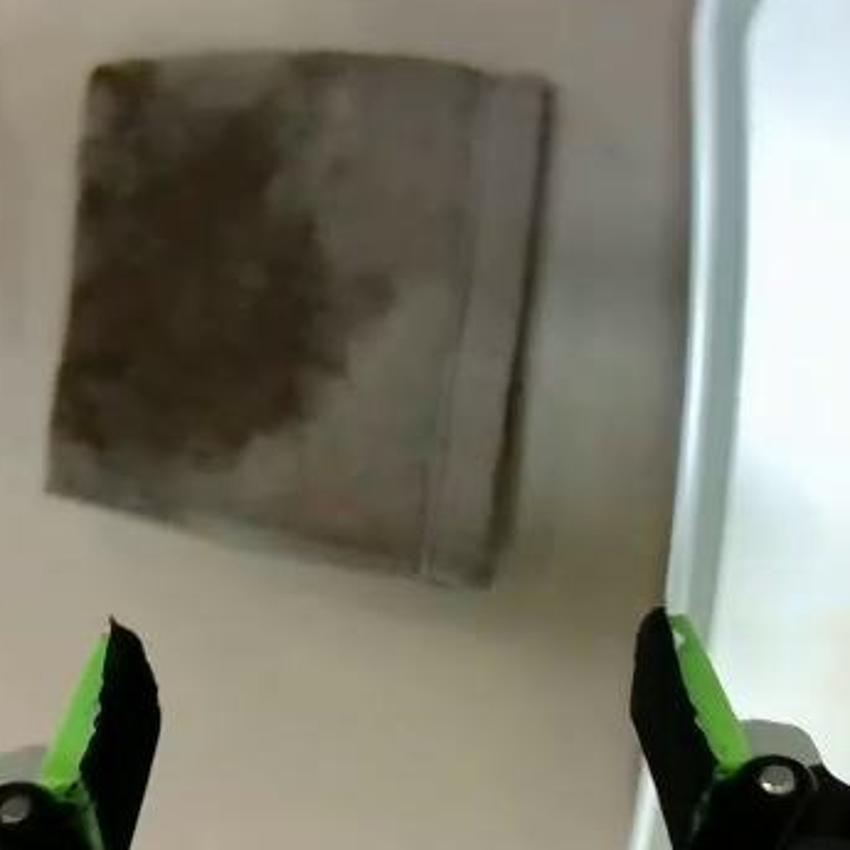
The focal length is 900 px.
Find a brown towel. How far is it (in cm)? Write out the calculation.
Position in the image: (294, 343)
Endpoints: (268, 531), (323, 56)
Size in the image = √((323 − 268)² + (531 − 56)²) = 478 px
Real size ≈ 15.7 cm
Depth = focal length × real size ÷ size in the image = 900 × 15.7 ÷ 478 = 29.6 cm
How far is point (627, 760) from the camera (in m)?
0.273
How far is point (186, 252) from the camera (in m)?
0.301
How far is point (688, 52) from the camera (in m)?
0.255
